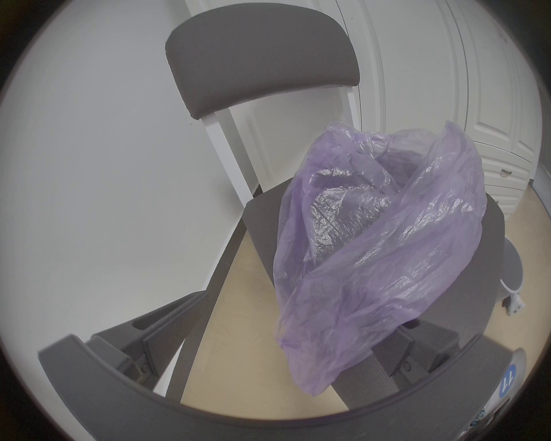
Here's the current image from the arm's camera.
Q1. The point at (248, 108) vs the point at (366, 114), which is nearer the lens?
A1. the point at (366, 114)

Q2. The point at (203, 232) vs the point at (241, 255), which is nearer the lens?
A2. the point at (203, 232)

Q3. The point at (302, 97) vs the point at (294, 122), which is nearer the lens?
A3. the point at (302, 97)

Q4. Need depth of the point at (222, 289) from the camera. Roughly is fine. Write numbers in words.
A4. six hundred fifty-five millimetres

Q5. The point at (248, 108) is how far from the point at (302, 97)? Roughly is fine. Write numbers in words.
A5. one hundred seventy-four millimetres

